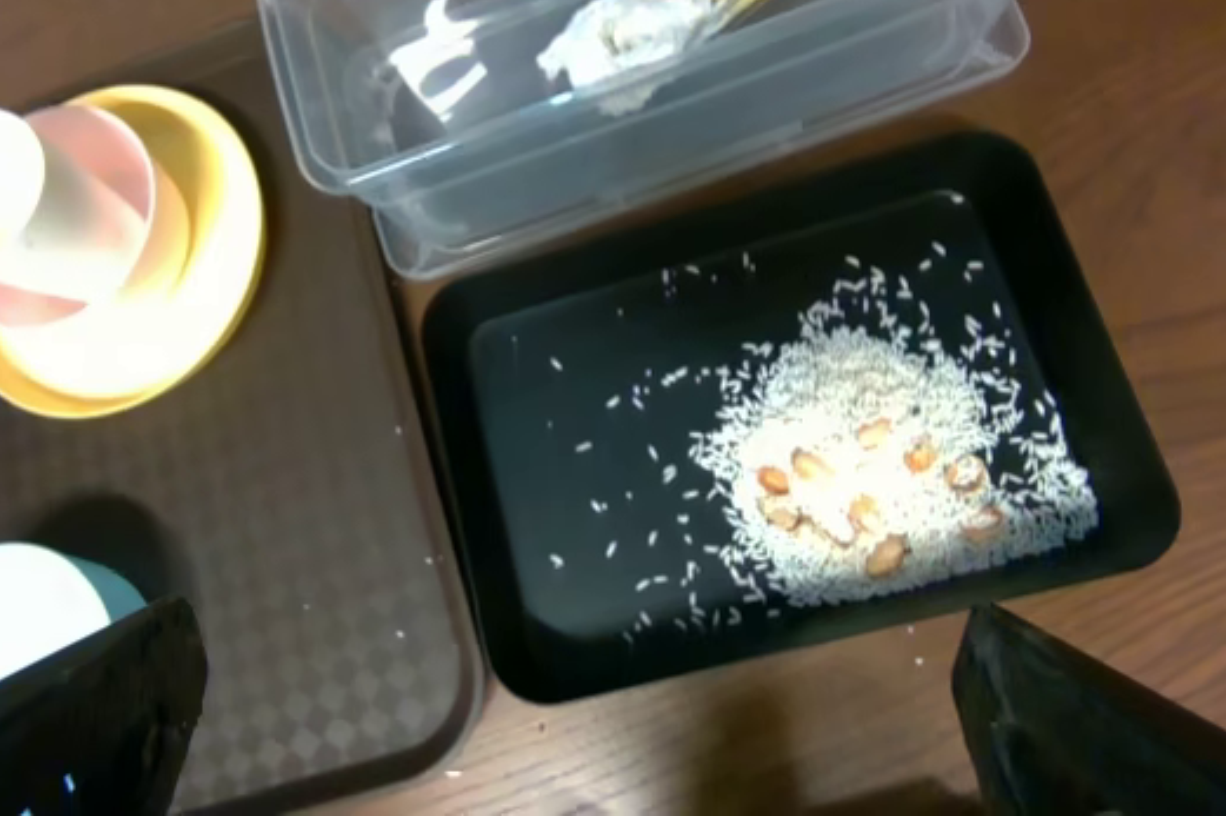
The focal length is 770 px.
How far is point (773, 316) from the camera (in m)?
0.351
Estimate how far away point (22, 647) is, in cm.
36.6
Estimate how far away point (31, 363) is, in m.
0.402
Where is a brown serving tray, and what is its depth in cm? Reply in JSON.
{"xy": [243, 495], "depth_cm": 37.9}
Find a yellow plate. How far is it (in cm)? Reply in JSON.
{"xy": [76, 370], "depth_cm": 39.7}
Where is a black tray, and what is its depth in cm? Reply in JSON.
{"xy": [572, 306], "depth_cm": 37.0}
